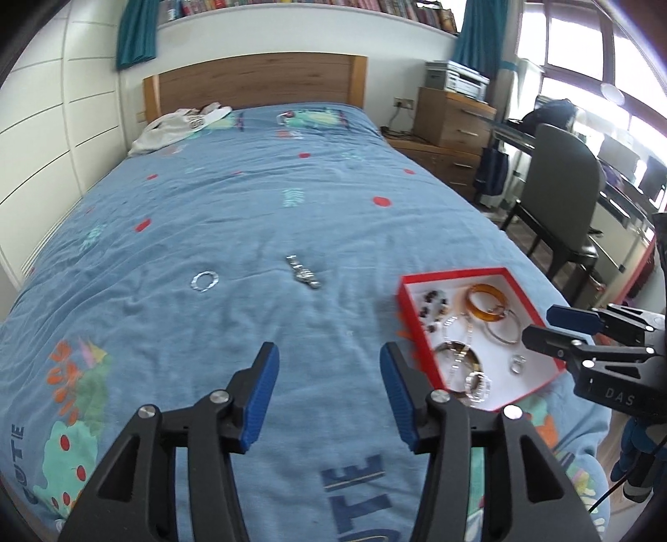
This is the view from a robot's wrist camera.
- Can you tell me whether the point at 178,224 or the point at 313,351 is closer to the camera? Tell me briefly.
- The point at 313,351, I think.
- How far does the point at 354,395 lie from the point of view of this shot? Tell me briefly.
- Close to 24.8 centimetres.
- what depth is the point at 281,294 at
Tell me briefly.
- Around 33.7 centimetres.
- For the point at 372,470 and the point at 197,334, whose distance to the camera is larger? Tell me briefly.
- The point at 197,334 is the more distant one.
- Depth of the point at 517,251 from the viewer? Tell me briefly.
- The depth is 48.2 centimetres.
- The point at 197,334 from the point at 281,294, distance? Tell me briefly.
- Estimated: 12.3 centimetres.
